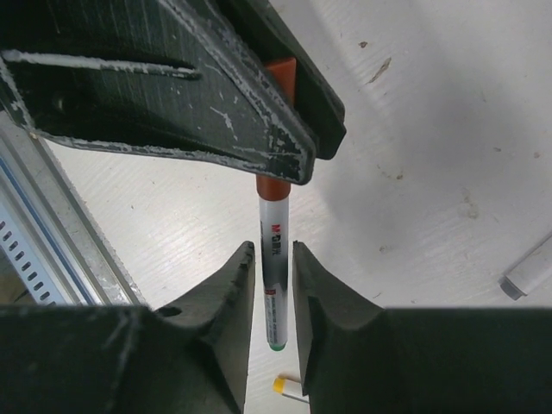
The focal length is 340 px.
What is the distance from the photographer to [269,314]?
0.14 m

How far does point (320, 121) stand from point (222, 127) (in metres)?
0.03

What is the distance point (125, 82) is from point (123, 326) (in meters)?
0.07

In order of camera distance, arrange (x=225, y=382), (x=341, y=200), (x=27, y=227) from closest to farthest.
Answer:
(x=225, y=382), (x=341, y=200), (x=27, y=227)

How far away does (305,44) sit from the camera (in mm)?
184

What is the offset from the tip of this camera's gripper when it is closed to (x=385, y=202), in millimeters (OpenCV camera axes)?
(62, -22, 40)

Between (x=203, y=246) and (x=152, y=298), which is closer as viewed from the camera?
(x=203, y=246)

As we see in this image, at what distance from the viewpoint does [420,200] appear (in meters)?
0.18

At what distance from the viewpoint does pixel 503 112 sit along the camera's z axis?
0.528 ft

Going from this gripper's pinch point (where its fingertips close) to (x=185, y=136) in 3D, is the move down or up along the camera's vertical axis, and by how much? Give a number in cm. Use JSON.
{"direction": "up", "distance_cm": 3.7}

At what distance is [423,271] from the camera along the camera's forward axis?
190 millimetres

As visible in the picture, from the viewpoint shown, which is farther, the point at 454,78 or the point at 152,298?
the point at 152,298

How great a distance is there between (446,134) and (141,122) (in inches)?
5.80

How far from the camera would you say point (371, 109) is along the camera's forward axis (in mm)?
181

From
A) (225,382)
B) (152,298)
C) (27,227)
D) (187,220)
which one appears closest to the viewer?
(225,382)

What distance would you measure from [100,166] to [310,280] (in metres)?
0.22

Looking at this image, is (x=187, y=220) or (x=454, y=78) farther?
(x=187, y=220)

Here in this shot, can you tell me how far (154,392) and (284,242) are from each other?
8.2 cm

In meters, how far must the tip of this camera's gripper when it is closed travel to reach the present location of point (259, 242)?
0.07

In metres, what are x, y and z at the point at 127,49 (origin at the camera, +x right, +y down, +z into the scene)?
(-0.037, -0.039, 0.081)

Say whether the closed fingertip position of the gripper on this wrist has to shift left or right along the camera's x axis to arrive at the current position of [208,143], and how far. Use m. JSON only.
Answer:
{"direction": "left", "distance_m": 0.017}

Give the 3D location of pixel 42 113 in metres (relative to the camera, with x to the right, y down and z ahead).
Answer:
(-0.065, -0.027, 0.092)

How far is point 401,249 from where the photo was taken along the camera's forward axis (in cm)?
19.2

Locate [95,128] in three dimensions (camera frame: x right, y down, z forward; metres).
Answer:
(-0.052, -0.023, 0.095)

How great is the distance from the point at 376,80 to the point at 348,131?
0.03m

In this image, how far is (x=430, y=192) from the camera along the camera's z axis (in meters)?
0.18

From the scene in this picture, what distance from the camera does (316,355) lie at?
2.53 inches
